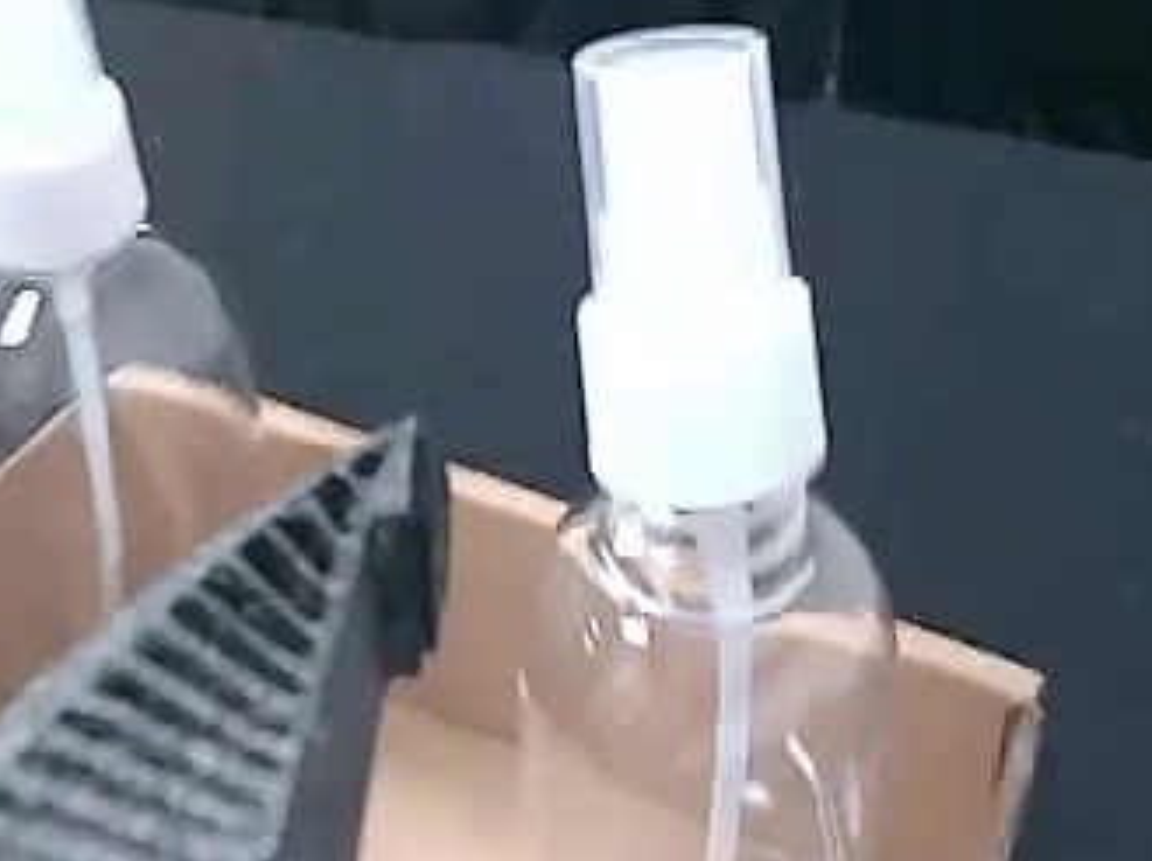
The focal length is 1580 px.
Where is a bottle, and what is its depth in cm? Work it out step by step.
Pixel: (709, 649)
Opposite edges: (558, 544), (859, 544)
Span in pixels = 859 - 558 = 301 px
Actual span ≈ 3.3 cm
Depth = focal length · actual span / span in pixels = 1580 · 3.3 / 301 = 17.3 cm
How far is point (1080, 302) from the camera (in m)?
0.370
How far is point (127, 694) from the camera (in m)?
0.098
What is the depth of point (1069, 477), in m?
0.321
